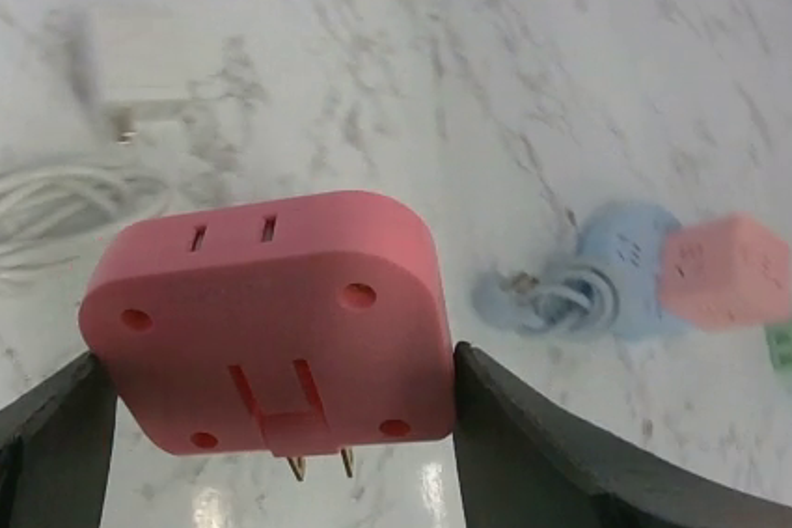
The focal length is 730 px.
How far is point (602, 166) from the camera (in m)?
0.57
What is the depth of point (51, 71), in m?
0.41
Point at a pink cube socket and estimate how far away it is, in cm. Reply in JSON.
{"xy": [725, 265], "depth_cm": 48.1}
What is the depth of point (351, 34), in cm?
50.0
